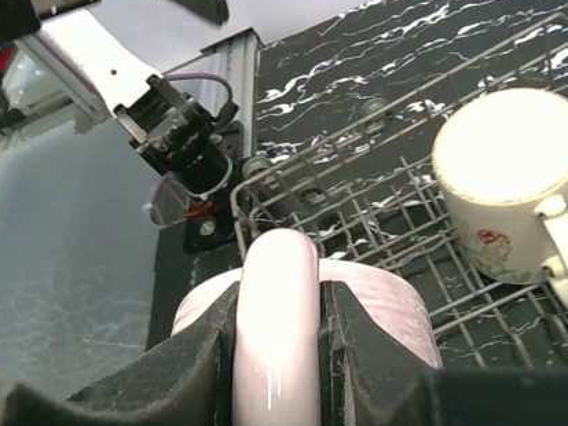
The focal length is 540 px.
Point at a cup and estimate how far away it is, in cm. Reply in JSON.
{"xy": [512, 154], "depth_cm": 35.1}
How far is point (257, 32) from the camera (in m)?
0.84
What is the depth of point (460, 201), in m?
0.36
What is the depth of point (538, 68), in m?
0.55
